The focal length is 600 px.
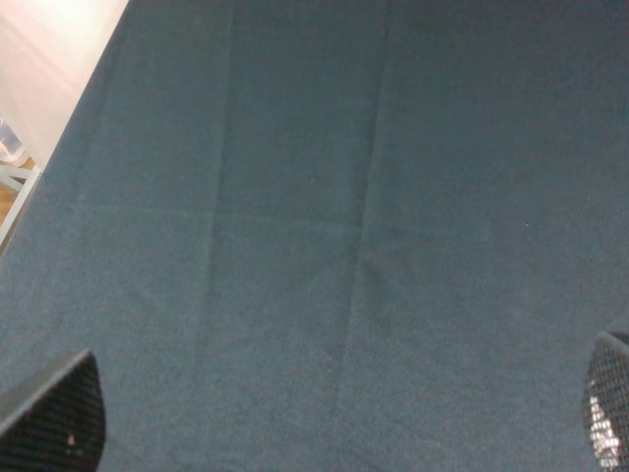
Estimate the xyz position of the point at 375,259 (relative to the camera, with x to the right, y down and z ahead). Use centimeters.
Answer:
(4.0, 1.7, 38.7)

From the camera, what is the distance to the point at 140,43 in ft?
1.586

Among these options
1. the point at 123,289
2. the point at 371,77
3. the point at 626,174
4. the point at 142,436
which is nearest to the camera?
the point at 142,436

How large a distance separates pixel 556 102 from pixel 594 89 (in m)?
0.034

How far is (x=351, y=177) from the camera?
41.9 centimetres

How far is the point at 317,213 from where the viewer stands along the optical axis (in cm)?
40.4

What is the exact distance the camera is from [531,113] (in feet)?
1.476

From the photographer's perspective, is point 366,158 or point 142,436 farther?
point 366,158

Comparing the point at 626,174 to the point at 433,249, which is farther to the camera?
the point at 626,174

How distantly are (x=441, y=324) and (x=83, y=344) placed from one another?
0.215 m

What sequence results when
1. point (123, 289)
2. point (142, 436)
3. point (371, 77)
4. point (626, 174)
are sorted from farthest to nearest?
1. point (371, 77)
2. point (626, 174)
3. point (123, 289)
4. point (142, 436)

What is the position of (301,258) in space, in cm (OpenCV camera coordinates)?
(-0.8, 1.6, 38.7)

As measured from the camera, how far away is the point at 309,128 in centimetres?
44.1

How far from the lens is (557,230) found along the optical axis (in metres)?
0.398

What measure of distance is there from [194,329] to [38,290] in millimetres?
102

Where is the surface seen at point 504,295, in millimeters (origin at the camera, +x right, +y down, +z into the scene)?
(119, 39, 374)

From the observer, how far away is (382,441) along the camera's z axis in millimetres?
330

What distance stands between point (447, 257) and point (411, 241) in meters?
0.025

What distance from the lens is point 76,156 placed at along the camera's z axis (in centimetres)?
42.7

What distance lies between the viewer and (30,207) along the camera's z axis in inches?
15.96

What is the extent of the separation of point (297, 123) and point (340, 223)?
0.092m

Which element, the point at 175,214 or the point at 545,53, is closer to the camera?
the point at 175,214

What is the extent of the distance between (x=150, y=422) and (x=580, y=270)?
0.907 ft
